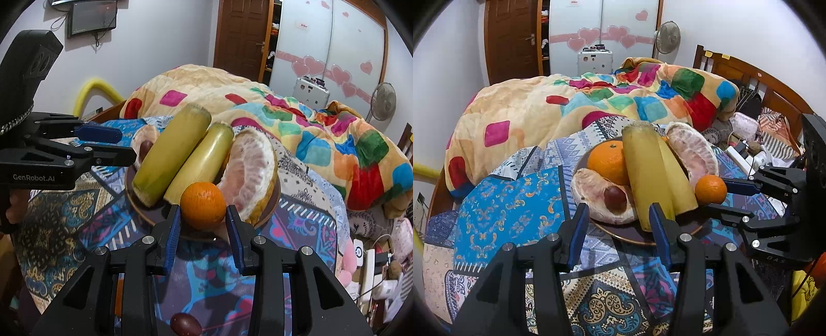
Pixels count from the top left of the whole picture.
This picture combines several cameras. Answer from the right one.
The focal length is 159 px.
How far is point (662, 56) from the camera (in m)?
1.58
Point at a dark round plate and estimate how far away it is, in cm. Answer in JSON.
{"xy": [620, 232], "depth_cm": 14.7}
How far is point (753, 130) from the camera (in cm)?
65.6
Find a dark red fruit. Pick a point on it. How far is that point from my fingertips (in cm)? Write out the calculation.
Where the fingertips would meet: pixel (619, 208), depth ~ 13.1 cm
Dark red fruit: pixel (615, 197), depth ~ 14.6 cm
Forward = object depth - fingertip depth = 14.6 - 13.1 = 1.5 cm
Right of the fingertips ~ -0.4 cm
Down from the fingertips ~ -0.6 cm
Total distance = sqrt(forward**2 + right**2 + down**2) = sqrt(1.5**2 + (-0.4)**2 + (-0.6)**2) = 1.7 cm
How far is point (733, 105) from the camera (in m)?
0.57
